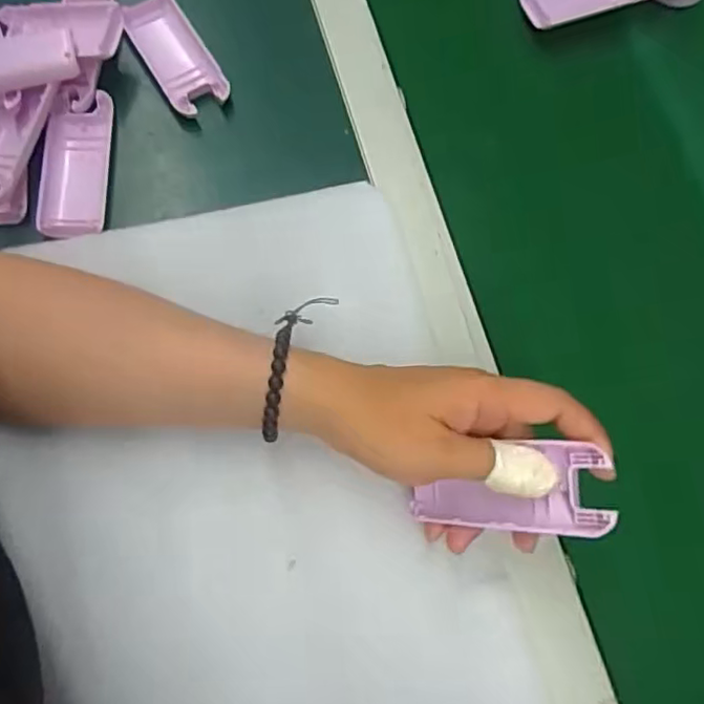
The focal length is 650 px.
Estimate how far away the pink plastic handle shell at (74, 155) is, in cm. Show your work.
Edge pixels: (96, 91), (82, 235)
Actual span ≈ 9.9 cm
Apparent span = √((96 − 82)² + (235 − 91)²) = 145 px
Distance from the camera = focal length × actual span ÷ apparent span = 650 × 9.9 ÷ 145 = 44.4 cm
